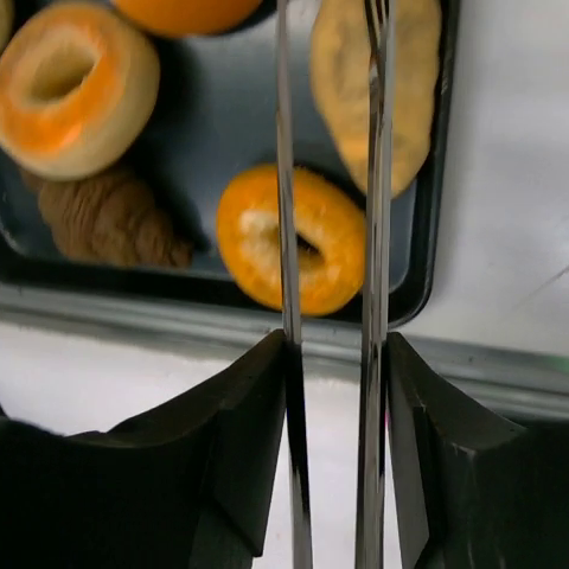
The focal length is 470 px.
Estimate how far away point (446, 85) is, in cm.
22.3
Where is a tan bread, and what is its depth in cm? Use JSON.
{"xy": [339, 58], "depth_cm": 21.2}
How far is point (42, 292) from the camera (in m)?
0.343
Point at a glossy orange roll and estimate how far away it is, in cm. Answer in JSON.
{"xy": [74, 88], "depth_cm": 25.6}
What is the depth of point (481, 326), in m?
0.307
